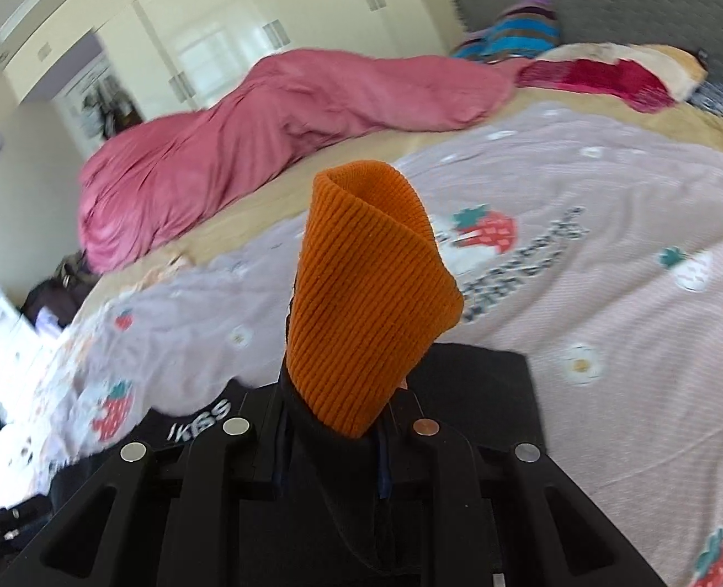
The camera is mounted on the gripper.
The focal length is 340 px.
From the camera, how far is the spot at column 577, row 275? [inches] Seen from the camera, the spot at column 577, row 275 lies at a depth of 10.7 inches.
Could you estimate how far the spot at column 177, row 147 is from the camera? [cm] The camera sees the spot at column 177, row 147 at a depth of 94.7 centimetres.
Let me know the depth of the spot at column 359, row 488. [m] The distance from the camera to the spot at column 359, row 488 is 0.087 metres.
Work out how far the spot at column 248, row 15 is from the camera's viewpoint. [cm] Measured from the camera, the spot at column 248, row 15 is 172.4 centimetres away.
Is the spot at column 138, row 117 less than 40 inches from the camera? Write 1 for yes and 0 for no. 0
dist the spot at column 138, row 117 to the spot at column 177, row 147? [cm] A straight line from the spot at column 138, row 117 to the spot at column 177, row 147 would be 224.2 centimetres long.
